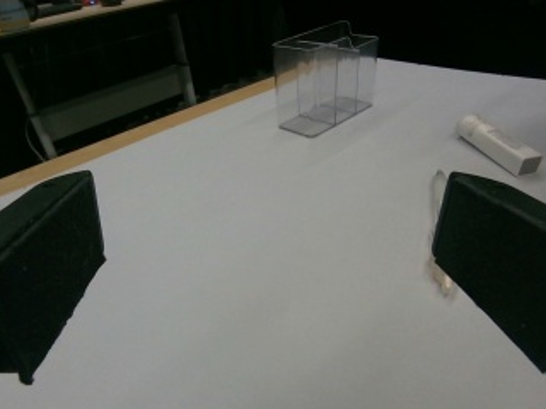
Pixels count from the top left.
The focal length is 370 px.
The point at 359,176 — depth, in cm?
36.5
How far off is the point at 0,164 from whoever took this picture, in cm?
154.3
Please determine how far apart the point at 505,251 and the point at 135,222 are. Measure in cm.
30.6
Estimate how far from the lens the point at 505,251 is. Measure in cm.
7.7
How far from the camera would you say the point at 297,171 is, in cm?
38.2
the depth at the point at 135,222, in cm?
33.0
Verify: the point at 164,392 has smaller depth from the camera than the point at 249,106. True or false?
true
